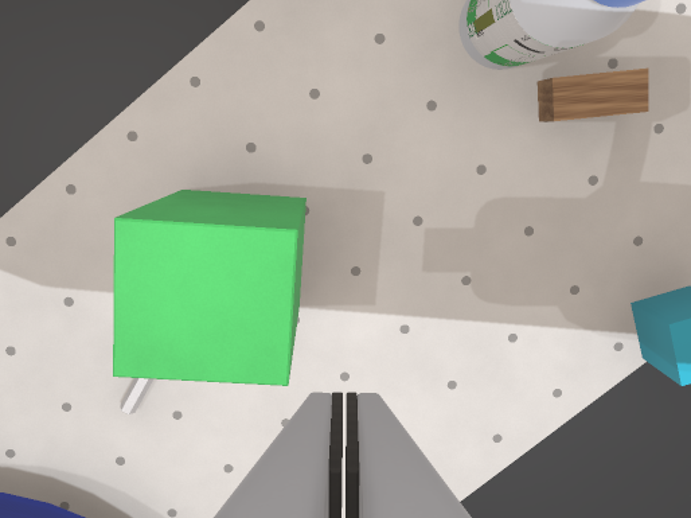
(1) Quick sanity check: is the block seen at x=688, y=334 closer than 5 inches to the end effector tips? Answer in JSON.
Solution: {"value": false}
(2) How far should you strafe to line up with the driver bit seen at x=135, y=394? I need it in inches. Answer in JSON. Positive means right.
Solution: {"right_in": -4.3}
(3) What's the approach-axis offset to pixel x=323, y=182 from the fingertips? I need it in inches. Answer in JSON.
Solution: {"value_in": 6.6}
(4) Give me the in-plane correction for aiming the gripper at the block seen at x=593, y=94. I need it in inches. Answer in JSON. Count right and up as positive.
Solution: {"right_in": 4.5, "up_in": 2.7}
